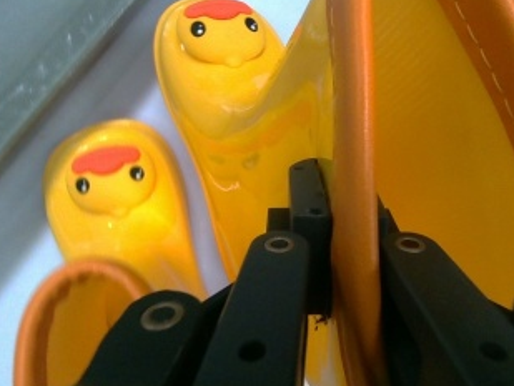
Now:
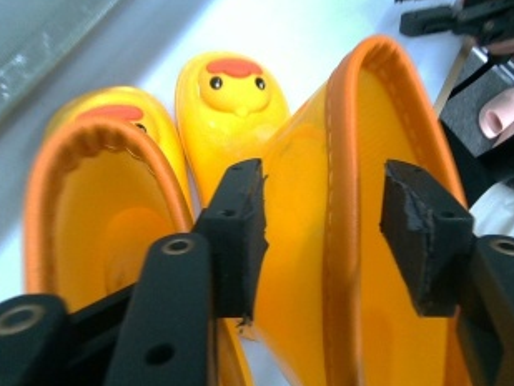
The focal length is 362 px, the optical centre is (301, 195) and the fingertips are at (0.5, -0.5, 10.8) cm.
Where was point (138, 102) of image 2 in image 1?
[136, 140]
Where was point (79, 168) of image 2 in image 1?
[67, 298]
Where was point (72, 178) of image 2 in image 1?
[60, 311]
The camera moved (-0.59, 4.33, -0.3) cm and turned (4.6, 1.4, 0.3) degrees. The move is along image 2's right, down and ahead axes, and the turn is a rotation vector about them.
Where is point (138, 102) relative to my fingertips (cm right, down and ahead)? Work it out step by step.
In image 1: (136, 140)
Lens distortion: small
Without the rotation = (136, 140) rotated by (-4.6, -1.4, -0.3) degrees = (127, 170)
Parallax in y = 170 - 102 = 68 px
Pixels from centre = 170 - 195 = -25 px
Depth = (focal length · move down - pixels from centre · move ahead) / parallax = (362 · 4.33 - (-25) · (-0.3)) / 68 = (1567.46 - 7.5) / 68 = 1559.96 / 68 = 22.9 cm
Right of the camera = (x - centre x) · depth / focal length = (138 - 301) · 22.9 / 362 = -10.3 cm
Down from the camera = (y - centre y) · depth / focal length = (102 - 195) · 22.9 / 362 = -5.9 cm
Offset = (right, down, depth) - fingertips = (-10.3, -5.9, 22.9) - (0.5, -0.5, 10.8) = (-10.8, -5.4, 12.1) cm
Between the fingers? no
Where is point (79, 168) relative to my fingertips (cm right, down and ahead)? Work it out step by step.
In image 1: (67, 298)
Lens distortion: small
Without the rotation = (67, 298) rotated by (-4.6, -1.4, -0.3) degrees = (48, 334)
Parallax in y = 334 - 168 = 166 px
Pixels from centre = 334 - 195 = 139 px
Depth = (focal length · move down - pixels from centre · move ahead) / parallax = (362 · 4.33 - 139 · (-0.3)) / 166 = (1567.46 - (-41.7)) / 166 = 1609.16 / 166 = 9.7 cm
Right of the camera = (x - centre x) · depth / focal length = (79 - 301) · 9.7 / 362 = -5.9 cm
Down from the camera = (y - centre y) · depth / focal length = (168 - 195) · 9.7 / 362 = -0.7 cm
Offset = (right, down, depth) - fingertips = (-5.9, -0.7, 9.7) - (0.5, -0.5, 10.8) = (-6.4, -0.2, -1.1) cm
Between the fingers? no
